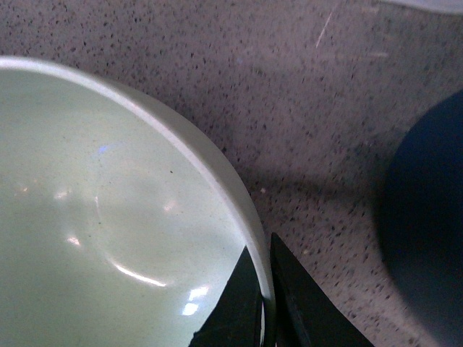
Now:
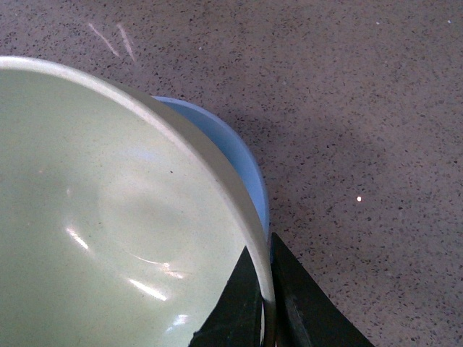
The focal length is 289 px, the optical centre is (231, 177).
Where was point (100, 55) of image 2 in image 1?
out of view
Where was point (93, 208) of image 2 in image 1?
moved
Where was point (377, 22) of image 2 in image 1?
out of view
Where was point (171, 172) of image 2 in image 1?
moved
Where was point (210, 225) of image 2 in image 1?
moved
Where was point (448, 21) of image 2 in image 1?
out of view
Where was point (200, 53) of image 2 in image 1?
out of view
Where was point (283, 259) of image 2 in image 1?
on the gripper
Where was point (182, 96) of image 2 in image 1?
out of view
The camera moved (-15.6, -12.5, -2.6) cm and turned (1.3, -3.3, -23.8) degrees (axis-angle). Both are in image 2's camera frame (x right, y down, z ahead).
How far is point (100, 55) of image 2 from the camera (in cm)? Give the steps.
In image 1: out of view, so can't triangulate
Estimated depth ≈ 23.4 cm
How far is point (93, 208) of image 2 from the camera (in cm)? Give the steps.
In image 1: it moved, so can't triangulate
Estimated depth ≈ 13.8 cm
